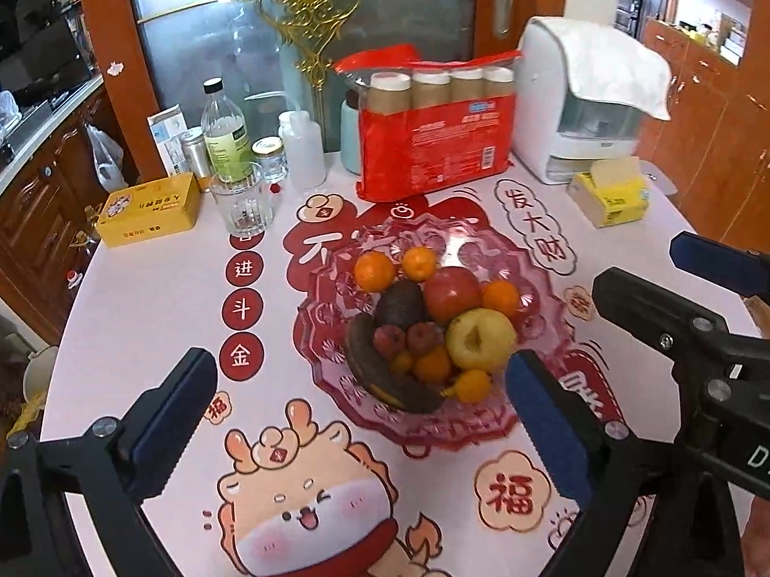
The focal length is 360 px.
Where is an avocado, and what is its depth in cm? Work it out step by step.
Pixel: (400, 304)
Edges: (374, 317), (423, 295)
Size in the image = √((423 − 374)² + (317 − 295)²) = 54 px
Real size ≈ 5.7 cm
Depth = focal length × real size ÷ size in the image = 360 × 5.7 ÷ 54 = 38.0 cm
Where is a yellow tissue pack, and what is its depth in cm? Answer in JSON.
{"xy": [613, 199], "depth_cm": 47.9}
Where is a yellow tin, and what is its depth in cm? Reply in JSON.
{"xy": [149, 209], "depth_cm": 50.8}
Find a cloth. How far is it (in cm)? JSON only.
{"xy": [609, 64], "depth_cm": 39.7}
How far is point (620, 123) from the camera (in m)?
0.49
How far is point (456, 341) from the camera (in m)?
0.34
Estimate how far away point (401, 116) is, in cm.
45.6
